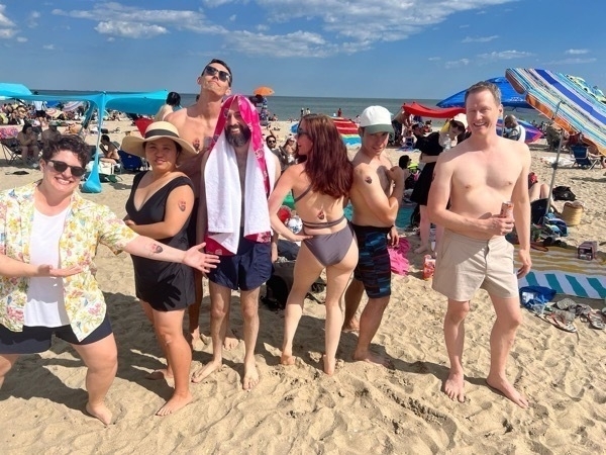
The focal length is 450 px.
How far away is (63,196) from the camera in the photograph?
7.51 feet

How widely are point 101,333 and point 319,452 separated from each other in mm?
1456

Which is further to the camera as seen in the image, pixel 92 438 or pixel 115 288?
pixel 115 288

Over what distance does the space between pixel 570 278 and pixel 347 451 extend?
169 inches

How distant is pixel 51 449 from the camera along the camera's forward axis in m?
2.63

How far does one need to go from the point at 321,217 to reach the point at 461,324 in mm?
1280

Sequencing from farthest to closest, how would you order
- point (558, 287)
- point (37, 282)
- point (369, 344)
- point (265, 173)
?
point (558, 287), point (369, 344), point (265, 173), point (37, 282)

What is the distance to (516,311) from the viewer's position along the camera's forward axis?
9.91ft

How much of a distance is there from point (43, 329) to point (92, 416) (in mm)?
809

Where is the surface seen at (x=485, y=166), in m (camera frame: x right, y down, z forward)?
(1.14, -0.38, 2.81)

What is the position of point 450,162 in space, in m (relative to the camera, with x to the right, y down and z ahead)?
(0.93, -0.41, 2.83)

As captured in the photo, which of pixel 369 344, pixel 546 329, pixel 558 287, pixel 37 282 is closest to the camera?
pixel 37 282

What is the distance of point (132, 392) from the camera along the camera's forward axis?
315 centimetres

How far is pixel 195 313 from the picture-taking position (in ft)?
12.3

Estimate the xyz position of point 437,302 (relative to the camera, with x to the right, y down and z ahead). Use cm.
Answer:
(148, 83, 495)

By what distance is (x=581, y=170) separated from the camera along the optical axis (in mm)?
14750

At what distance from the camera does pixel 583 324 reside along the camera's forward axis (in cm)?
454

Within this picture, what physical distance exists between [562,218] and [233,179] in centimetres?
724

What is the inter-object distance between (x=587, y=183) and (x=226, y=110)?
42.1 feet

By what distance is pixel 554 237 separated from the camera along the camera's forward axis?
6949 millimetres

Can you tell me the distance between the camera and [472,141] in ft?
9.39

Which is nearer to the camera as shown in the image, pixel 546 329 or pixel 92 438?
pixel 92 438

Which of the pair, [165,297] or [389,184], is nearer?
[165,297]
